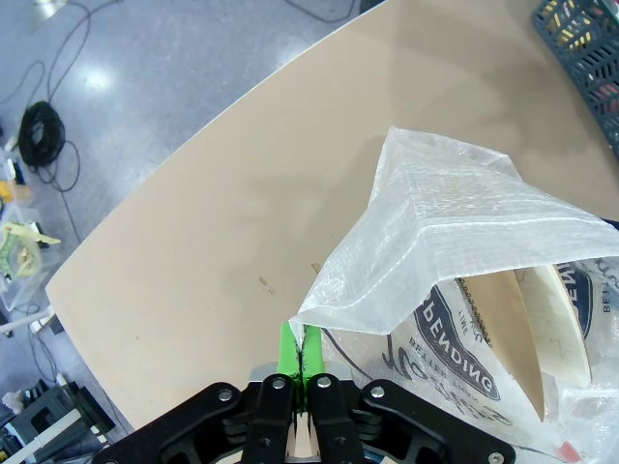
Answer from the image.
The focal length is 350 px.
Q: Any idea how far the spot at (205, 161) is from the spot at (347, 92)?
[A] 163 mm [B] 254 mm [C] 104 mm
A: A
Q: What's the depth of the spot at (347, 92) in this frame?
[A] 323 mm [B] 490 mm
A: A
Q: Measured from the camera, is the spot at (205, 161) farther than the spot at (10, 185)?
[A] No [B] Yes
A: A
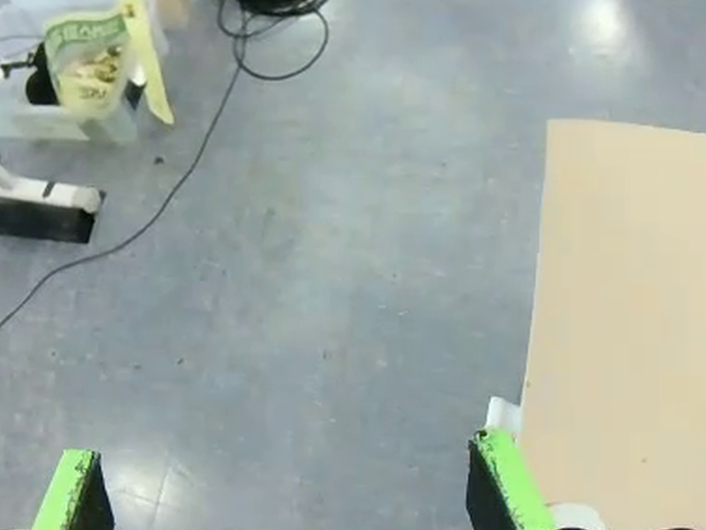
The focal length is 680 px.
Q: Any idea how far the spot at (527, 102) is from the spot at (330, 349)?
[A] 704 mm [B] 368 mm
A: A
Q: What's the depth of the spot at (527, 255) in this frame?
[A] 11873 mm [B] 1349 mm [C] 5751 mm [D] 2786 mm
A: B
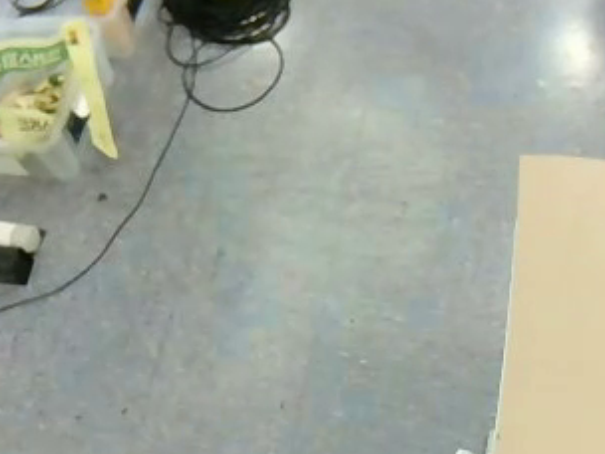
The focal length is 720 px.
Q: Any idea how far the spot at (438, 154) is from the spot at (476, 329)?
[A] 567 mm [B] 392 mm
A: B
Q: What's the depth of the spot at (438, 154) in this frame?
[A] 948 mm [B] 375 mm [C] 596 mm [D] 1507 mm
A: D
